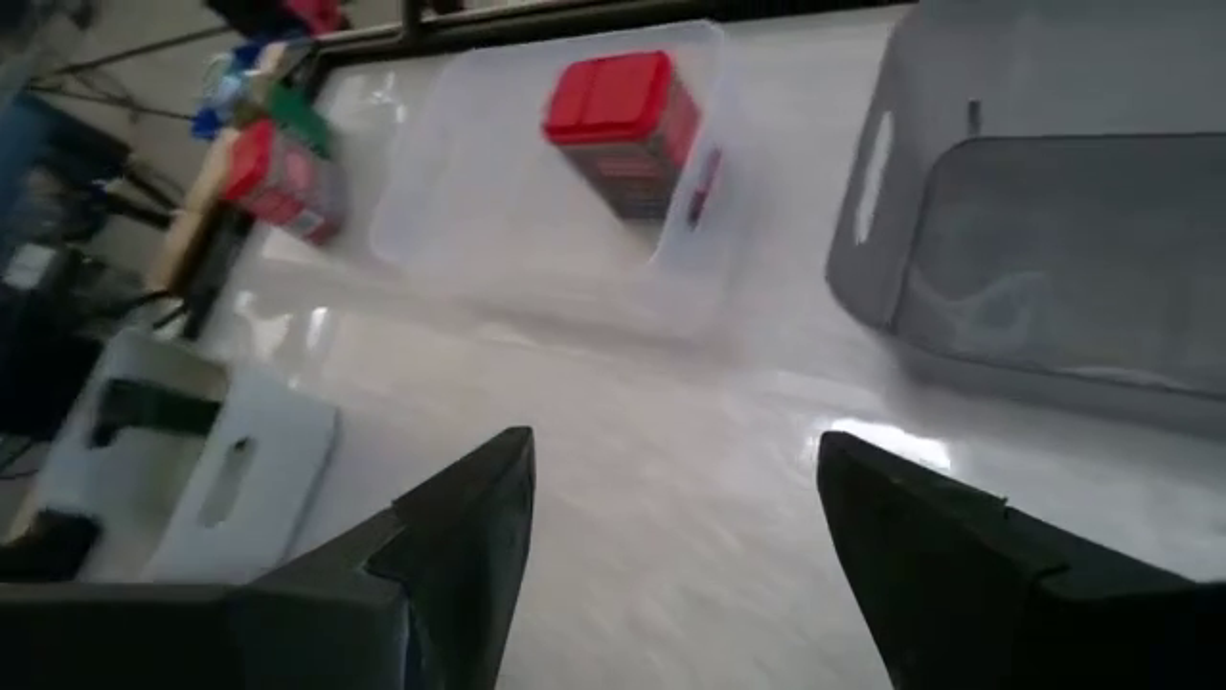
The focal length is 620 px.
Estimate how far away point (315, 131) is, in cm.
55.4
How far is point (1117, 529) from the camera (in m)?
0.218
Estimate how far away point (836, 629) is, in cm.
24.9
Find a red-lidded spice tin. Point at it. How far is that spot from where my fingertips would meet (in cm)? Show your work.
Where the fingertips would meet: at (682, 454), depth ≈ 10.9 cm
Red-lidded spice tin: at (623, 115), depth ≈ 28.0 cm
Ahead = object depth - fingertip depth = 28.0 - 10.9 = 17.1 cm
Right of the fingertips ≈ -1.0 cm
Down from the fingertips ≈ -12.4 cm
Straight-line distance = √(ahead² + right² + down²) = √(17.1² + (-1.0)² + (-12.4)²) = 21.1 cm
